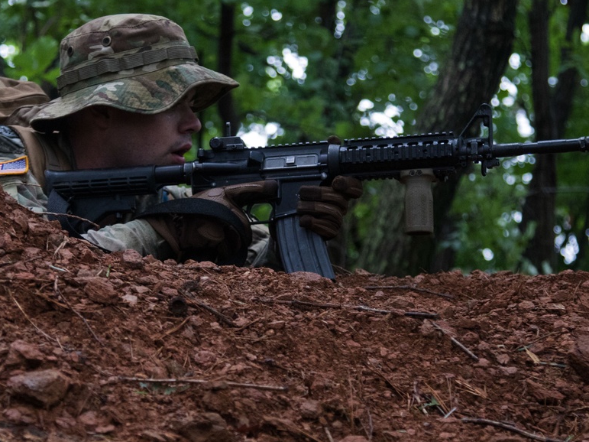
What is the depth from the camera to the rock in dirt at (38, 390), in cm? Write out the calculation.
Edges: (11, 376), (64, 396)
True span parallel to the image plane ≈ 14.0 cm
Span in pixels = √((64 - 11)² + (396 - 376)²) = 57 px
Focal length ≈ 1880 px
Distance = focal length × true span / span in pixels = 1880 × 14.0 / 57 = 461.8 cm
